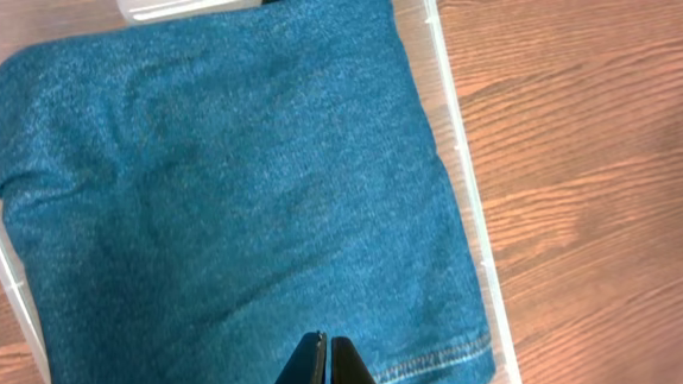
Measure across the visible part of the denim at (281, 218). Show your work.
Real size ≈ 25.0 cm
Edge pixels: (24, 266), (451, 188)
Size in the image = sqrt((451 - 24)^2 + (266 - 188)^2) = 434 px
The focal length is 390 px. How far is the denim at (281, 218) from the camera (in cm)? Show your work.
Depth = focal length * real size / size in the image = 390 * 25.0 / 434 = 22.5 cm
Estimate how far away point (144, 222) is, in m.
0.226
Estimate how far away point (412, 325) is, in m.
0.262
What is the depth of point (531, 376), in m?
0.444
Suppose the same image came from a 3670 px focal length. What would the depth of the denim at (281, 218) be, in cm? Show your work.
Depth = focal length * real size / size in the image = 3670 * 25.0 / 434 = 211.4 cm
